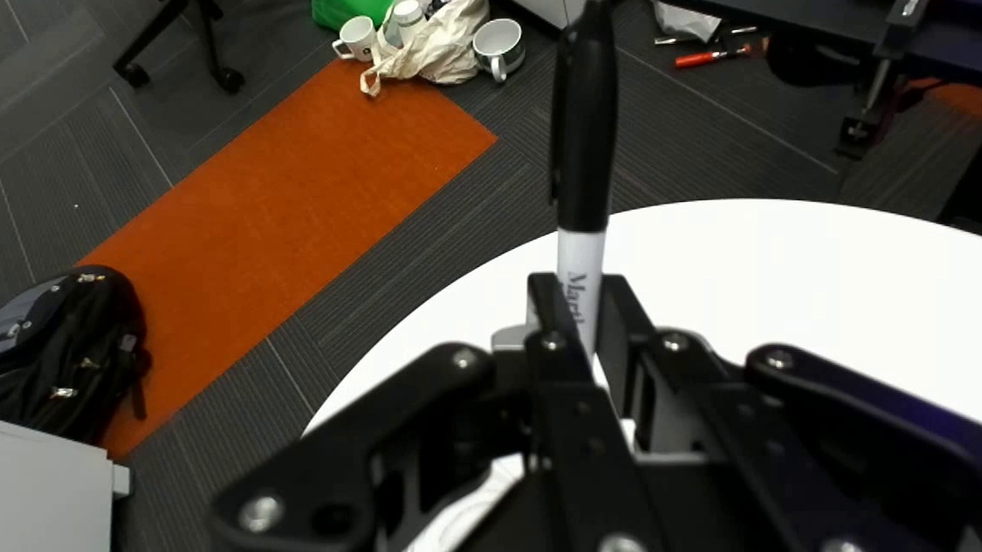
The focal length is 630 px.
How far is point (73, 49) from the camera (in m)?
2.07
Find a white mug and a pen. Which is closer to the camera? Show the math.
White mug: at (355, 44), depth ≈ 157.7 cm
Pen: at (583, 97), depth ≈ 14.8 cm
Depths: 14.8 < 157.7
Closer to the camera: pen
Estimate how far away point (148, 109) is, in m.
1.80
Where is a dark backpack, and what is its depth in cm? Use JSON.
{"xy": [50, 362], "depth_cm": 125.6}
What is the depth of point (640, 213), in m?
0.42
